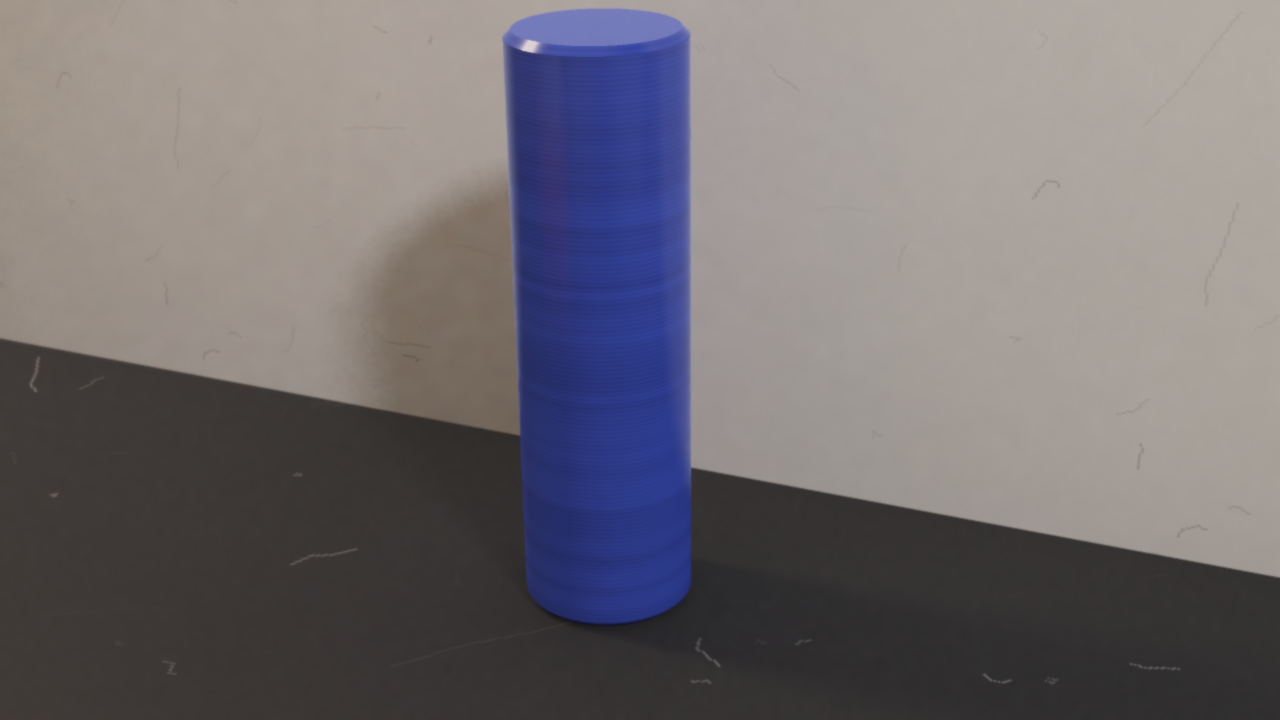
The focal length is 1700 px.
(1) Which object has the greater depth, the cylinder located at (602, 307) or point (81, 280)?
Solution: Point (81, 280).
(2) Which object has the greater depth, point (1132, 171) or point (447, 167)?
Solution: Point (447, 167).
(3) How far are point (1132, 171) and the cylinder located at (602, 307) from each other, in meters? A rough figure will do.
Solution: About 0.08 m.
